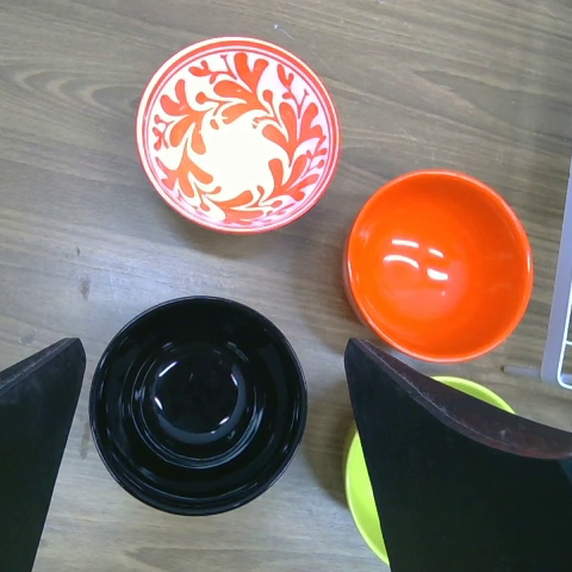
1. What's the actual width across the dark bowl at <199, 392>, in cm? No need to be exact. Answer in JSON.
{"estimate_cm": 11}
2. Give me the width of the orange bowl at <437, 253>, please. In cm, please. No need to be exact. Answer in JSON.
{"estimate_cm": 11}
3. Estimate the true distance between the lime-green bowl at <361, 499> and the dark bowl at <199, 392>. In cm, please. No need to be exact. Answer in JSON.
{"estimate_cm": 12}
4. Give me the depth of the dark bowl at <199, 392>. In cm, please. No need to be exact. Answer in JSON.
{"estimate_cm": 28}
